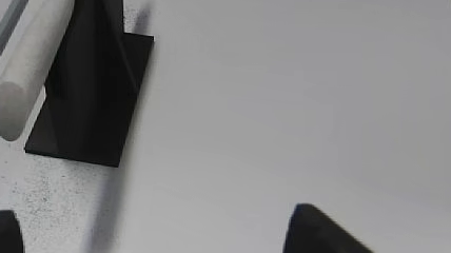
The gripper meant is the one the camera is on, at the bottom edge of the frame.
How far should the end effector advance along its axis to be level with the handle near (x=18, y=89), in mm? Roughly 153 millimeters.
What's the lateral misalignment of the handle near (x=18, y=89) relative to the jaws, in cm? 6.8 centimeters left.
